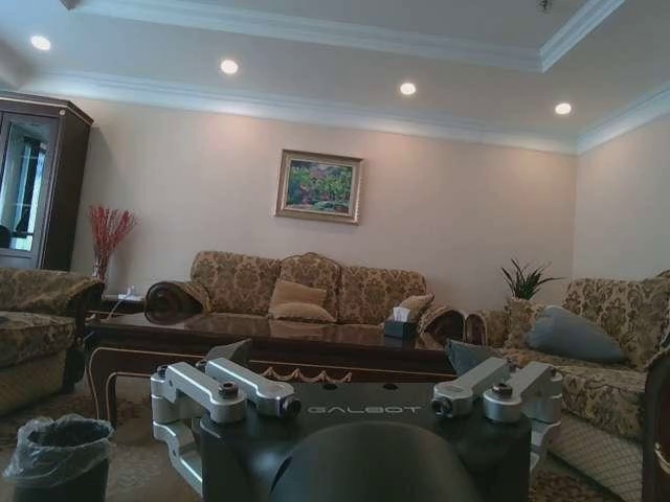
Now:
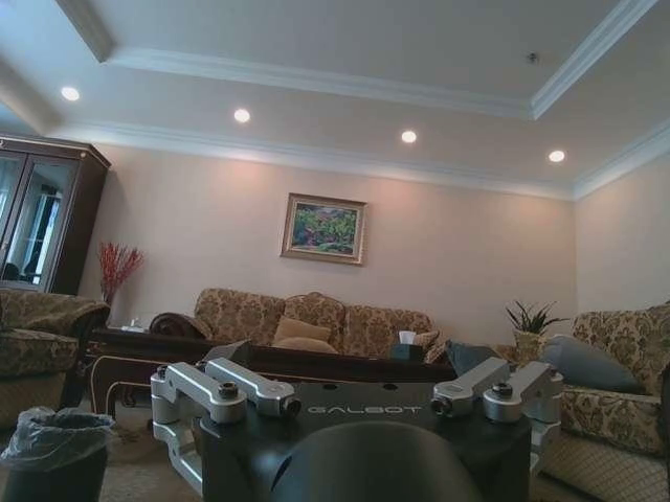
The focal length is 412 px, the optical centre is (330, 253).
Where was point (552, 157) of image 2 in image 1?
[558, 110]
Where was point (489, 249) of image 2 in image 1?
[487, 206]
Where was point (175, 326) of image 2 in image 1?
[171, 295]
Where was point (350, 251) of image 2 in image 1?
[345, 210]
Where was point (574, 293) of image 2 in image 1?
[569, 250]
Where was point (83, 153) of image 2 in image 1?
[62, 110]
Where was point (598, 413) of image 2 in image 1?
[583, 395]
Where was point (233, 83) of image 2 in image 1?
[218, 33]
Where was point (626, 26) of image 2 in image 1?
out of view
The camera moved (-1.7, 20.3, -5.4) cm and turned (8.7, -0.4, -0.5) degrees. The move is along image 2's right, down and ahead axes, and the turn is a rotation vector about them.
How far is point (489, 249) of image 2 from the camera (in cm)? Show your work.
Match in image 1: (487, 206)
Lens distortion: small
Corrected for the turn = (487, 206) rotated by (-8.7, 0.4, 0.5) degrees = (490, 270)
Parallax in y = 270 - 249 = 21 px
Pixels from centre = 270 - 253 = 17 px
Depth = (focal length · move down - pixels from centre · move ahead) / parallax = (412 · 20.3 - 17 · (-5.4)) / 21 = (8363.6 - (-91.8)) / 21 = 8455.4 / 21 = 402.6 cm
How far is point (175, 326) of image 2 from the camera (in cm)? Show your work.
Match in image 1: (171, 295)
Lens distortion: small
Corrected for the turn = (171, 295) rotated by (-8.7, 0.4, 0.5) degrees = (169, 358)
Parallax in y = 358 - 326 = 32 px
Pixels from centre = 358 - 253 = 105 px
Depth = (focal length · move down - pixels from centre · move ahead) / parallax = (412 · 20.3 - 105 · (-5.4)) / 32 = (8363.6 - (-567)) / 32 = 8930.6 / 32 = 279.1 cm
